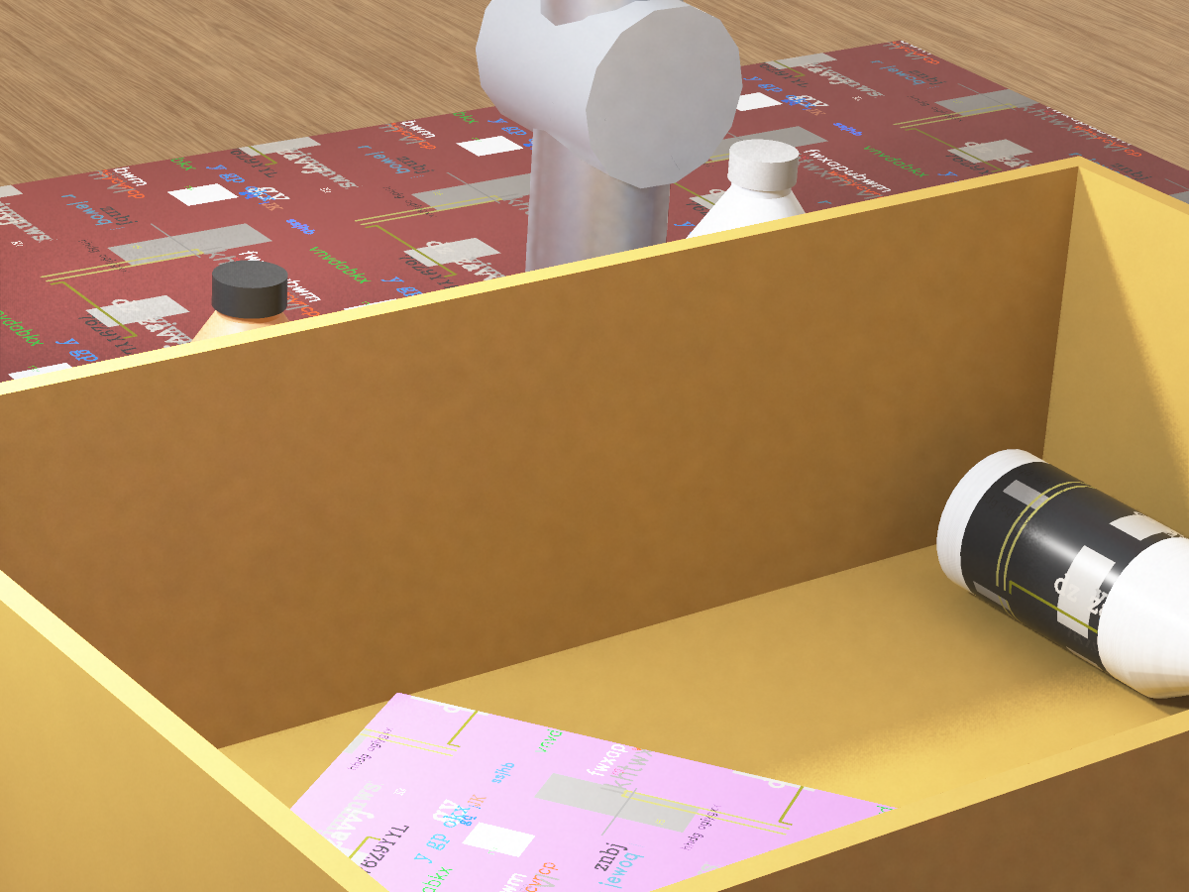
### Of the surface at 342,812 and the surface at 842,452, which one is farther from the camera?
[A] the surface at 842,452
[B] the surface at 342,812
[A] the surface at 842,452

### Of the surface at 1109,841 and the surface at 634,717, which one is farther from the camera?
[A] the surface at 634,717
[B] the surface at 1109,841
[A] the surface at 634,717

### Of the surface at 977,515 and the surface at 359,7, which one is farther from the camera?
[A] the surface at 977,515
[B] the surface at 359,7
[B] the surface at 359,7

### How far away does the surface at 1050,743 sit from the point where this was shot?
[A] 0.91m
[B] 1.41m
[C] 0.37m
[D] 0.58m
[B] 1.41m

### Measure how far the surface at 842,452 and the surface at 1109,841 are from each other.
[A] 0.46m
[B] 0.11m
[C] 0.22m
[A] 0.46m

